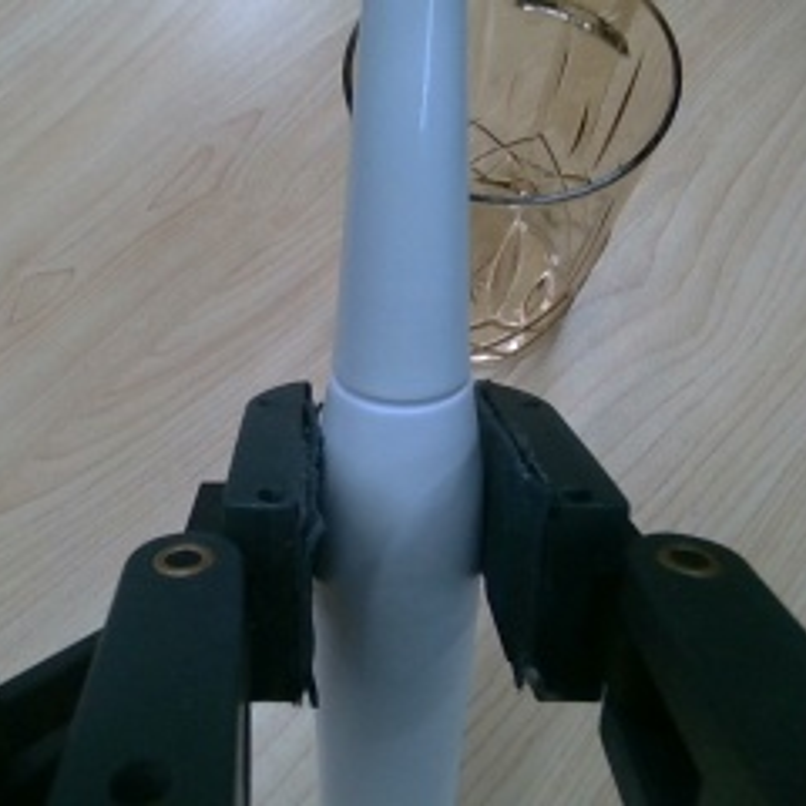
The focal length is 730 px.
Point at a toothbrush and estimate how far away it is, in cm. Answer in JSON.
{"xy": [394, 592], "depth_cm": 9.6}
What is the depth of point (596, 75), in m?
0.20
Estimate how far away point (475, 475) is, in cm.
9.4
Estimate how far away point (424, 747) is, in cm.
12.2
